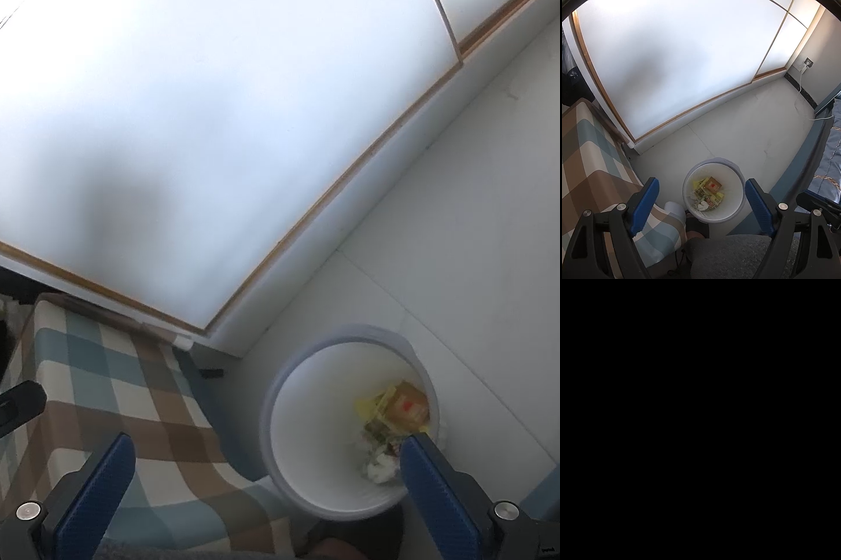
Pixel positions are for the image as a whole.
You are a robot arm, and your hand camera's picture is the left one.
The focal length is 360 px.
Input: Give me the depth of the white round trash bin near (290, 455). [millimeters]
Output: 374 millimeters
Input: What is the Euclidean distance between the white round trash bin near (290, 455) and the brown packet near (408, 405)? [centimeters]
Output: 19.3 centimeters
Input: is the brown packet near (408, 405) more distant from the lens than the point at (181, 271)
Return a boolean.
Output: false
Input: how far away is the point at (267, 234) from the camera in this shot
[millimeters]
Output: 591 millimeters
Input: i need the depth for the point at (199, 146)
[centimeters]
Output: 44.1 centimeters
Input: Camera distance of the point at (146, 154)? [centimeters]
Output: 40.7 centimeters
